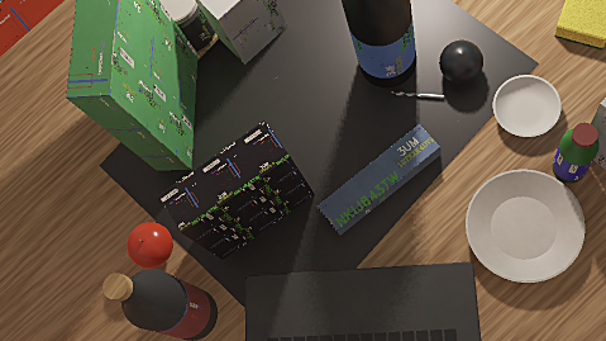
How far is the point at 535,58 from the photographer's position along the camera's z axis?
124.7cm

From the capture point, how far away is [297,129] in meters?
1.28

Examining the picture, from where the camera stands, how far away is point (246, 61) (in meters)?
1.32

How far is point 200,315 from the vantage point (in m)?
1.14

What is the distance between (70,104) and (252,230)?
1.294 ft

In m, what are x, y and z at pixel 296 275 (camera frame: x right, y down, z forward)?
(-0.009, 0.151, 1.208)

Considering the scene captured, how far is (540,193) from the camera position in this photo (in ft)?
3.89

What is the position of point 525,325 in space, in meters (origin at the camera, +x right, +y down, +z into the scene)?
(0.302, 0.209, 1.150)

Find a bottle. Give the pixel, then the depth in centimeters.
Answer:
(576, 154), 107.8 centimeters

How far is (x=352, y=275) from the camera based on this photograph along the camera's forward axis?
3.918 feet

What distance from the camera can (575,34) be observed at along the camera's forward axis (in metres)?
1.22

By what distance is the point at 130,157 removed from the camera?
51.79 inches
